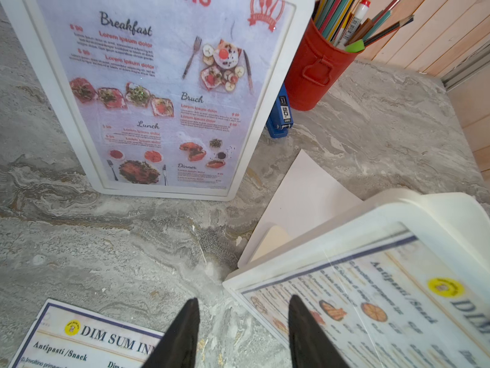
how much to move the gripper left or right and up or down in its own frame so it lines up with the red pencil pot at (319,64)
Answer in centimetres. 10.8 to the right, 10.3 up
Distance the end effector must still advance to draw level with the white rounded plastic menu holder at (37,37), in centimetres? 8.1
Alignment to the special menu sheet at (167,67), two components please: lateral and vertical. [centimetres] 5.1 to the left, 9.4 up
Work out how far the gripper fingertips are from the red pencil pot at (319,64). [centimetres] 31.1
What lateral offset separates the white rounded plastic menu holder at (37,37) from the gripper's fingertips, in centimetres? 11.9 to the left
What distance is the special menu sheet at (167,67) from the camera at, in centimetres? 13.9
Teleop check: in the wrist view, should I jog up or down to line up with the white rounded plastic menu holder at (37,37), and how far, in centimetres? 10.7 up
